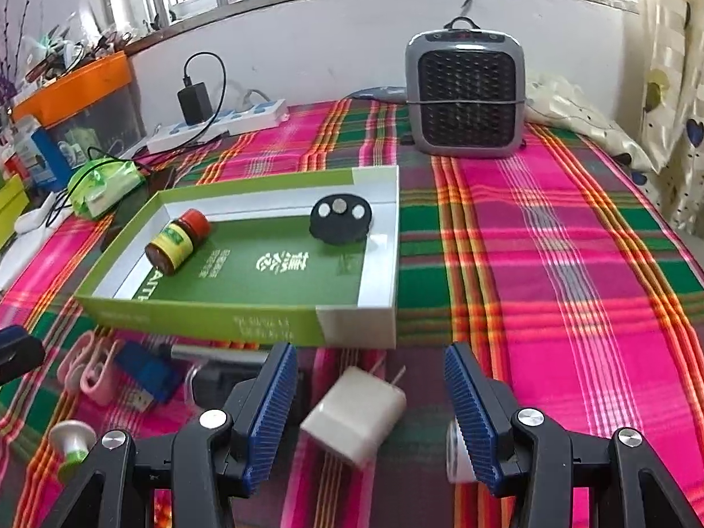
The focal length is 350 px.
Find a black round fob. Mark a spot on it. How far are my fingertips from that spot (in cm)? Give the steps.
Where the fingertips would meet: at (371, 358), depth ≈ 12.9 cm
Black round fob: at (341, 218), depth ≈ 25.8 cm
Forward = object depth − fingertip depth = 25.8 − 12.9 = 12.9 cm
Right of the fingertips ≈ -2.1 cm
Down from the fingertips ≈ -6.7 cm
Straight-line distance = √(forward² + right² + down²) = √(12.9² + (-2.1)² + (-6.7)²) = 14.7 cm
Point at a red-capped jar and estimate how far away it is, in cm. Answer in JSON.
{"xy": [176, 243], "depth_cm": 24.9}
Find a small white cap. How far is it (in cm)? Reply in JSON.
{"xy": [453, 453], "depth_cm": 13.7}
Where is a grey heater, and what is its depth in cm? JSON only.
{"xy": [465, 97], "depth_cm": 30.3}
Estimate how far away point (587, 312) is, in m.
0.187
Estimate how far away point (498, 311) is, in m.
0.200
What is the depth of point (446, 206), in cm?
28.5
